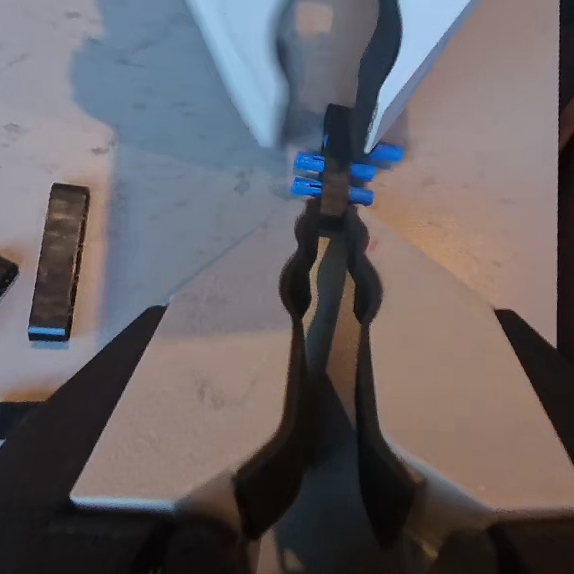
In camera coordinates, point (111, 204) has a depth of 143 mm.
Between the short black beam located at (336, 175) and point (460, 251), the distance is 48 mm.
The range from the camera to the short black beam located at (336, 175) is 147 mm.
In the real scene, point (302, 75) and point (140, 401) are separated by 119 mm, point to point.
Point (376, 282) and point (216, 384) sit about 37 mm from each other.
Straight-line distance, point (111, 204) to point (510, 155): 128 mm.
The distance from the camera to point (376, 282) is 101 mm.
